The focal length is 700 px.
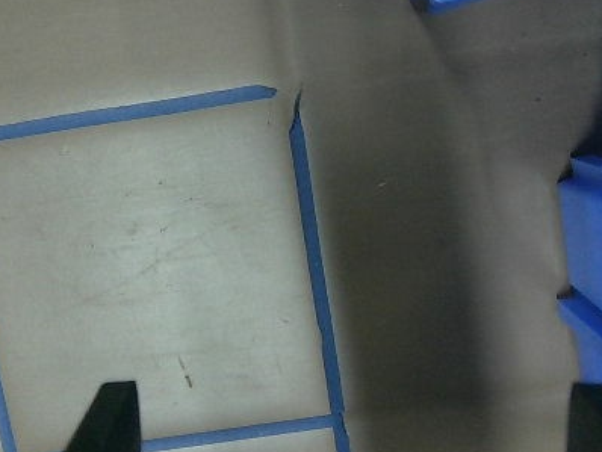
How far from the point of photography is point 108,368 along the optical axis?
0.489m

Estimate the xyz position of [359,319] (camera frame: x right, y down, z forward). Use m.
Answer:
(0.039, 0.063, 0.480)

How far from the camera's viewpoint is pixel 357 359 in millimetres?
487

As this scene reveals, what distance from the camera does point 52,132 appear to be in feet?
1.485

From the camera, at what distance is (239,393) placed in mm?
493

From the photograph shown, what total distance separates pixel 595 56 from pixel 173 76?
10.60 inches

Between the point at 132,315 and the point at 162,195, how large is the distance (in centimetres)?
8.6

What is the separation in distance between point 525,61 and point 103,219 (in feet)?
0.963

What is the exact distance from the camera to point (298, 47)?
1.444 ft

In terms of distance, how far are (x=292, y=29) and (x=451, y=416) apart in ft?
0.932

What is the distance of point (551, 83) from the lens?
1.461ft

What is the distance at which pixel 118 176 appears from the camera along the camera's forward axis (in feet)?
1.506

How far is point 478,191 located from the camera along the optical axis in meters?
0.461

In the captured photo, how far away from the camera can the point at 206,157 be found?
1.497 feet

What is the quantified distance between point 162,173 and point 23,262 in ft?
0.375

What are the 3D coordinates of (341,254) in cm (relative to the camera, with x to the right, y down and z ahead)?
(2.7, 1.9, 47.0)

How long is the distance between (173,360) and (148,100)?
17.9cm

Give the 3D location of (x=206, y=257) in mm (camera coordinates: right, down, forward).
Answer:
(-64, 21, 471)
